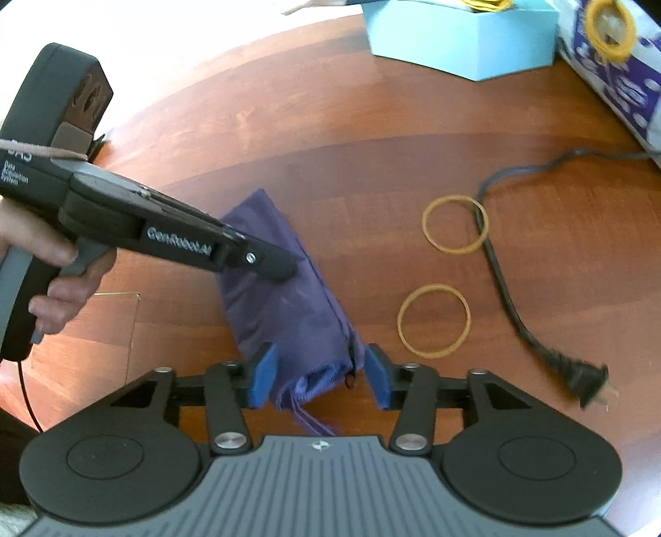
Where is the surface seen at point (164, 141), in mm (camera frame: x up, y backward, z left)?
(189, -351, 212)

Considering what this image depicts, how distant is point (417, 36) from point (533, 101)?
136mm

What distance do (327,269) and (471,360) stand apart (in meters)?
0.111

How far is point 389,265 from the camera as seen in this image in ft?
0.640

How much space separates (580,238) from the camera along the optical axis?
0.157 meters

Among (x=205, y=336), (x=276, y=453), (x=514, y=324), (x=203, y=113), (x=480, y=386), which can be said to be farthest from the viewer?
(x=203, y=113)

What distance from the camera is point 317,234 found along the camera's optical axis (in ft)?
0.720

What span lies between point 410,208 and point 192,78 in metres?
0.467

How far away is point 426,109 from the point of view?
0.234 m

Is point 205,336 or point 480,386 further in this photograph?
point 205,336

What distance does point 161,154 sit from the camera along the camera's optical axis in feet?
1.113

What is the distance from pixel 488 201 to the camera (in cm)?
18.8

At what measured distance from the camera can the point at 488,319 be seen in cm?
16.3

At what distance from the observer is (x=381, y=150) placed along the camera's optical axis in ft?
0.756

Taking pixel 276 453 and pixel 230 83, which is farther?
pixel 230 83

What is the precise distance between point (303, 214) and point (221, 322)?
0.333 feet

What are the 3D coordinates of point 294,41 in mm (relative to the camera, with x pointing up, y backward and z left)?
(360, -359, 37)

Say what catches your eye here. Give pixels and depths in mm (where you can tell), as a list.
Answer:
- light blue box (467,37): 194 mm
- wooden table (372,144): 235 mm
- purple fabric shopping bag (285,298)
